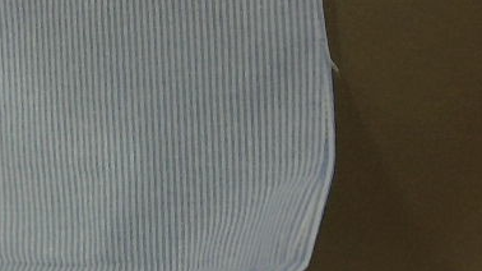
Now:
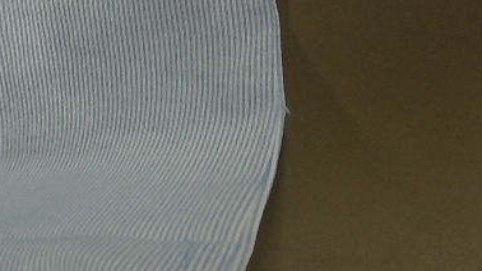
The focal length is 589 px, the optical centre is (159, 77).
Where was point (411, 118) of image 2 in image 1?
[438, 110]
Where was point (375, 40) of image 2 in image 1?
[399, 16]
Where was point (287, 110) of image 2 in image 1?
moved
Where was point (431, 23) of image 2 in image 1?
out of view
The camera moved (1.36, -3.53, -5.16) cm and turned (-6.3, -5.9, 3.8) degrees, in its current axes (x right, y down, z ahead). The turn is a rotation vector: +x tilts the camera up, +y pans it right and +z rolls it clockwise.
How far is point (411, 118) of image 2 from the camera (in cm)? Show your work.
In image 1: (438, 110)
Lens distortion: small
Without the rotation = (438, 110) rotated by (6.3, 5.9, -3.8) degrees = (516, 23)
Disparity in x = 516 − 411 = 105 px
Pixels from centre = 516 − 159 = 357 px
Depth = (focal length × move right − pixels from centre × move ahead) ÷ disparity = (589 × 1.36 − 357 × (-5.16)) ÷ 105 = (801.04 − (-1842.12)) ÷ 105 = 2643.16 ÷ 105 = 25.2 cm
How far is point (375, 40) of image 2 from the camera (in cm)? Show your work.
In image 1: (399, 16)
Lens distortion: small
Without the rotation = (399, 16) rotated by (6.3, 5.9, -3.8) degrees = (472, -74)
Disparity in y = -74 − 40 = -114 px
Pixels from centre = -74 − 77 = -151 px
Depth = (focal length × move down − pixels from centre × move ahead) ÷ disparity = (589 × (-3.53) − (-151) × (-5.16)) ÷ (-114) = (-2079.17 − 779.16) ÷ (-114) = -2858.33 ÷ (-114) = 25.1 cm
